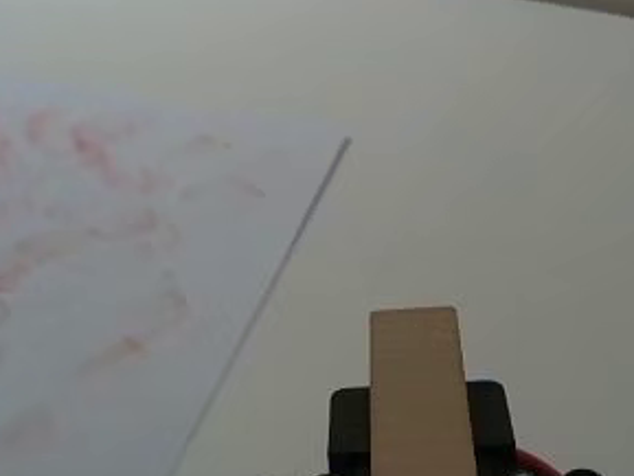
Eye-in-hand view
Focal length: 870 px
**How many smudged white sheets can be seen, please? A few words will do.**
Just one sheet.

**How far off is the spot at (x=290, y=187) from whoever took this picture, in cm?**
Around 29.9cm

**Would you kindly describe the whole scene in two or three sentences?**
A pale, plain surface fills most of the view, with a white sheet marked by faint reddish and orange smudges on the left. At the bottom, a tan rectangular piece sits in front of black parts, with a bit of red beside them. The picture is somewhat blurry.

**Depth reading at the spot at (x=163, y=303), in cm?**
Around 25.9cm

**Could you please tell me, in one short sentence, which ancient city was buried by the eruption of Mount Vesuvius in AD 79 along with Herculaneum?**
Pompeii was buried by that eruption.

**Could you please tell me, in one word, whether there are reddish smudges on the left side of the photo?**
Yes

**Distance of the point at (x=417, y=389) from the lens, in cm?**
Around 16.3cm

